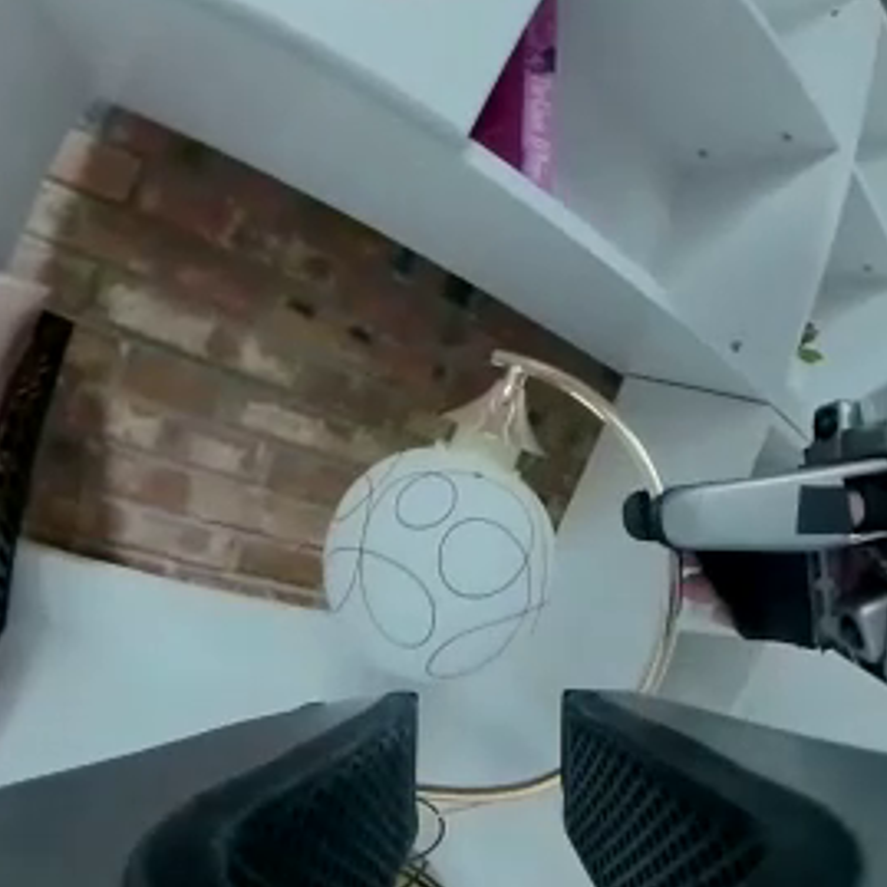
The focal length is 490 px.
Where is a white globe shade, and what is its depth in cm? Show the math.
Pixel: (436, 549)
Opposite edges: (358, 640), (519, 479)
Apparent span = sqrt((519 - 358)**2 + (640 - 479)**2) = 228 px
Physical span ~ 11.5 cm
Depth = focal length * physical span / apparent span = 490 * 11.5 / 228 = 24.7 cm
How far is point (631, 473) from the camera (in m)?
0.616
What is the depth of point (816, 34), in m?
0.520
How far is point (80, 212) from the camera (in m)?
0.397
